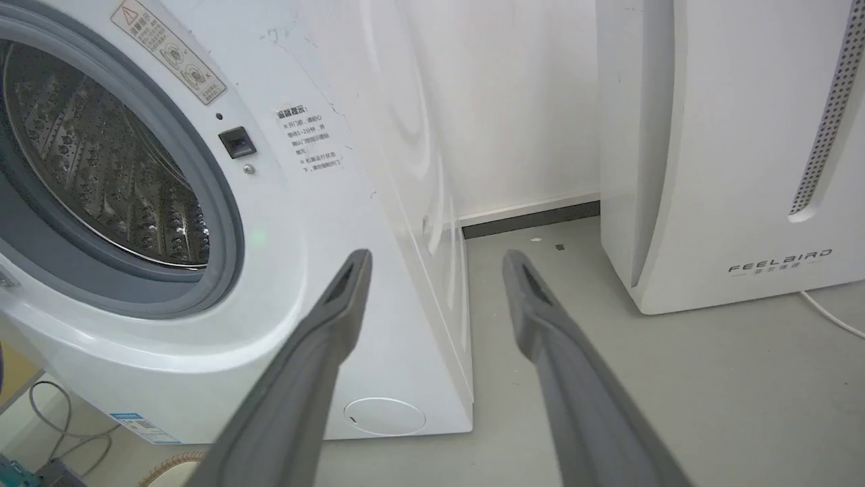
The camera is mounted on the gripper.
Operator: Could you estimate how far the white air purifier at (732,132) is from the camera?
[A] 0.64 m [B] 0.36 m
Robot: B
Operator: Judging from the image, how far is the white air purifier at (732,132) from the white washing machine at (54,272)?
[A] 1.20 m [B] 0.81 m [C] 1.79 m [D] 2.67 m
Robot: B
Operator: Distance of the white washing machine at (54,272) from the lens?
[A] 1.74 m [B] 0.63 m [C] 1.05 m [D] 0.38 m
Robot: D
